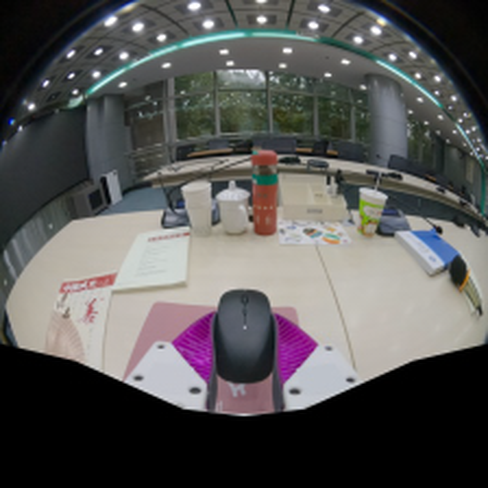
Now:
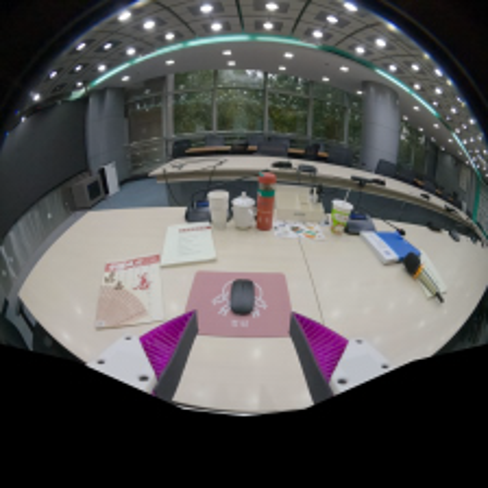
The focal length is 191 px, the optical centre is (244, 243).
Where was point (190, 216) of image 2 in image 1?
[167, 220]
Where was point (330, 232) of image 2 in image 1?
[357, 233]
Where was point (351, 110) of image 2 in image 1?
[356, 107]
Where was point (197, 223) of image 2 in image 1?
[174, 229]
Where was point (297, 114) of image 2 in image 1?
[302, 116]
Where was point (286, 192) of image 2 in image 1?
[295, 183]
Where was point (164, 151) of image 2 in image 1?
[168, 157]
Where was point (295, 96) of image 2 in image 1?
[299, 97]
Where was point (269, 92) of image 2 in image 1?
[272, 93]
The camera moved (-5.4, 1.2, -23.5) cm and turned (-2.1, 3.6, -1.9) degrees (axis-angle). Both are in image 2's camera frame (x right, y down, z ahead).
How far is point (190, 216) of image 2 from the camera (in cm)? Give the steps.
Same point in image 1: (167, 220)
Lens distortion: too large to triangulate
Depth ≈ 80.7 cm
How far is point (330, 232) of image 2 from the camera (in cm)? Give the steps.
Same point in image 1: (357, 233)
Lens distortion: too large to triangulate
Depth ≈ 77.0 cm
